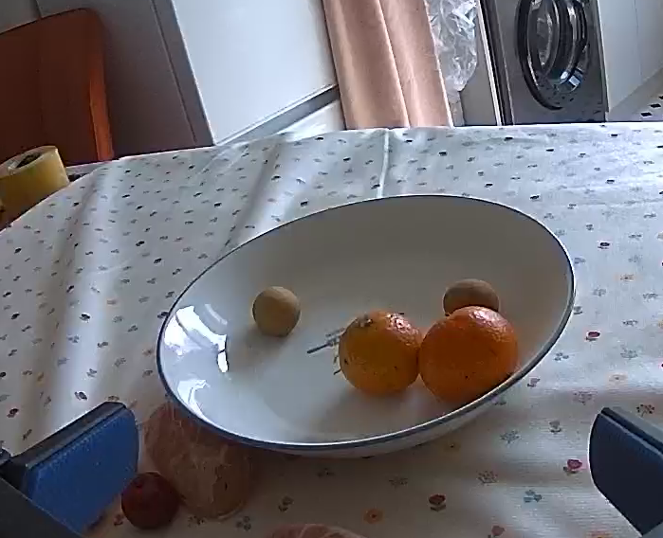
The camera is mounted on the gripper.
What's the front-to-back distance from point (352, 207) to point (332, 19), relative to the camera in cm? Digits only.
91.7
Distance of the plate at (492, 222) from the lens in cm? Digits only.
38.9
Depth-wise, how much farther is point (520, 70) than point (471, 468) in cm? Digits only.
154.9
Which is closer: point (565, 177), point (654, 46)?
point (565, 177)
Depth estimate for point (265, 77), please. Report lengths in cm. Digits only.
128.9
